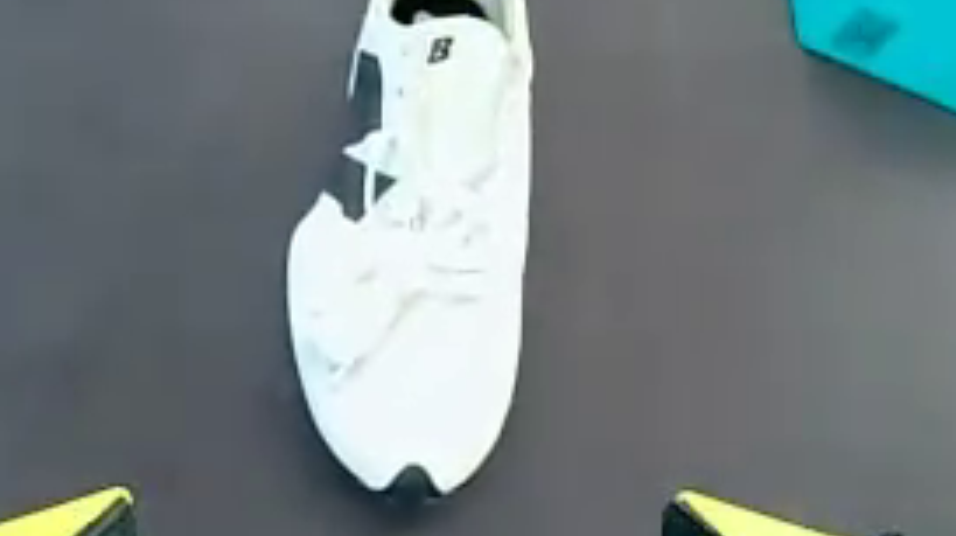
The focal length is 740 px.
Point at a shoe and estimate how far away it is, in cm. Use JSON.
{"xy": [404, 268], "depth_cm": 29.6}
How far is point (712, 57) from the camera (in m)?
0.463
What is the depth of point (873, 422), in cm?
36.7
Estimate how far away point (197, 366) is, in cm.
34.4
